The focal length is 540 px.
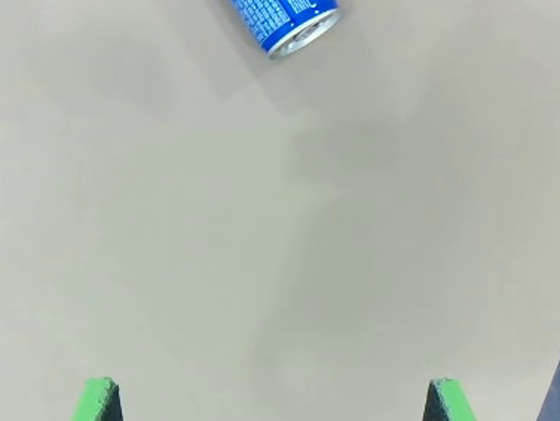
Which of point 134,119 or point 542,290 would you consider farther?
point 542,290

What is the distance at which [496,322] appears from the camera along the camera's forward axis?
0.351 metres

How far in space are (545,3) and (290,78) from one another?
0.655 feet

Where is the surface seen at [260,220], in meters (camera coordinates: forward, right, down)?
(0.337, -0.012, 0.006)

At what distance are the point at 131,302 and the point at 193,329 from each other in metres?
0.044

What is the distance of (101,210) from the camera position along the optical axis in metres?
0.330

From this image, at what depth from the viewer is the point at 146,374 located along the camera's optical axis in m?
0.338

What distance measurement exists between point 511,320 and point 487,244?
0.059m

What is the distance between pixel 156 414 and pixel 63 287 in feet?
0.348

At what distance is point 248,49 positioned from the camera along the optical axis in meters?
0.331

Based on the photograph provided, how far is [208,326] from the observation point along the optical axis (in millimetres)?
339

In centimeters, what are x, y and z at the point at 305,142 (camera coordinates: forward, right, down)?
(33.6, 1.6, -4.3)

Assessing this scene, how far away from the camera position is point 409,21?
1.104 feet

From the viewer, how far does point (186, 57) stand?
0.329m

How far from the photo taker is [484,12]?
339 millimetres

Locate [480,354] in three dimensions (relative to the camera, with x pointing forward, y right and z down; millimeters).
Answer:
(352, 142, 100)

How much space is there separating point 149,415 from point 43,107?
217 mm

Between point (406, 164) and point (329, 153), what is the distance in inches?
2.01

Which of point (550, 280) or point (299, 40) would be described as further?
point (550, 280)

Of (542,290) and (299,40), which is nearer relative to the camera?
(299,40)

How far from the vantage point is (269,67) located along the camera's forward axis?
332 millimetres
